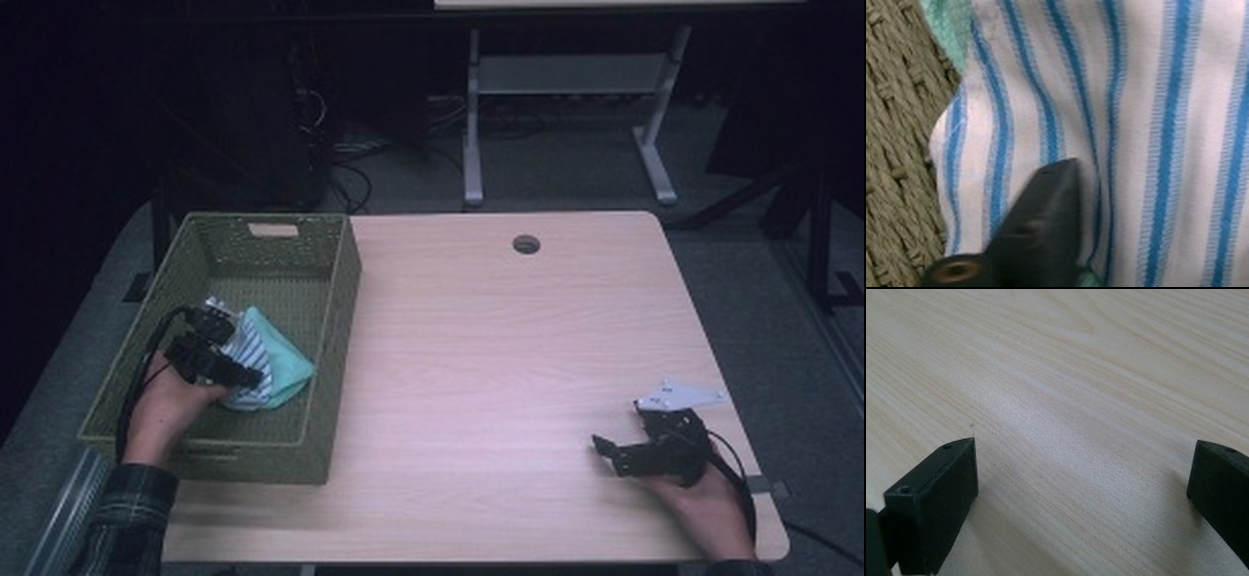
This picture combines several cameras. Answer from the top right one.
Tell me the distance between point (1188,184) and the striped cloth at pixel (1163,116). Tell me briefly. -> Roughly 14 millimetres in a straight line.
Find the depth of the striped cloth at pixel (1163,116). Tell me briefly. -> I'd say 82 millimetres.
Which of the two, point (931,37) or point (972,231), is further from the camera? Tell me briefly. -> It's point (931,37).
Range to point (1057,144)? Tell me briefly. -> Approximately 98 millimetres.
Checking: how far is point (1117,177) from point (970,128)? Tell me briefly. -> Best guess: 37 millimetres.
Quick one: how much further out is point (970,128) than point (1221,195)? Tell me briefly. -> Around 27 millimetres, I think.
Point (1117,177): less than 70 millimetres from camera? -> nope
